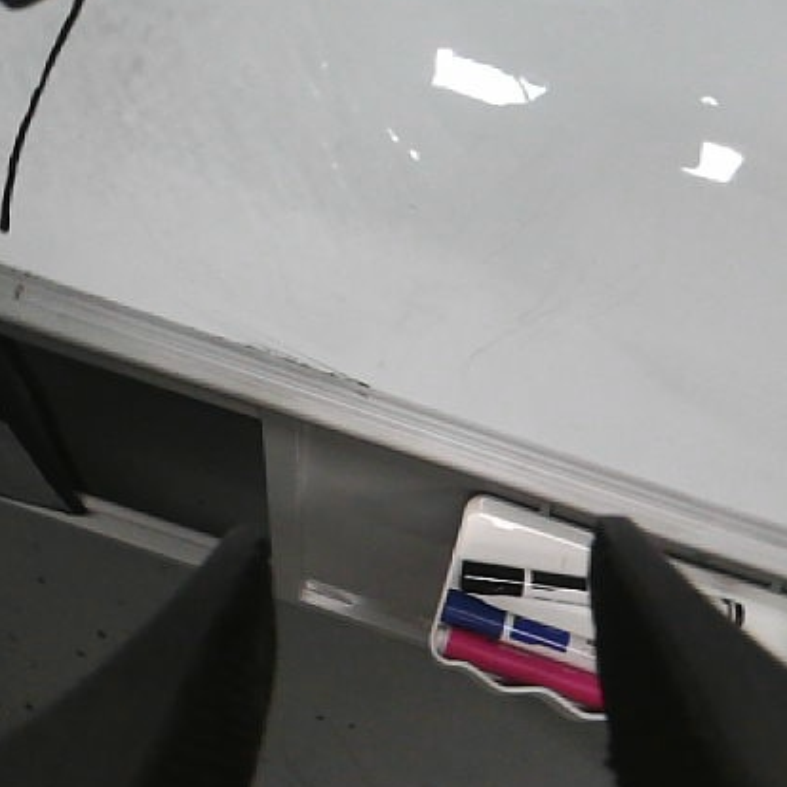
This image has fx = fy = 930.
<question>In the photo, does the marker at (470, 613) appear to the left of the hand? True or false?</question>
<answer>False</answer>
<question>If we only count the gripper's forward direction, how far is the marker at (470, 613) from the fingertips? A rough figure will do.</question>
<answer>28 centimeters</answer>
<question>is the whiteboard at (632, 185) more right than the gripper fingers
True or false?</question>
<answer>True</answer>
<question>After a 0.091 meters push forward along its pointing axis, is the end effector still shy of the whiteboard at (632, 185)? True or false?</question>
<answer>True</answer>
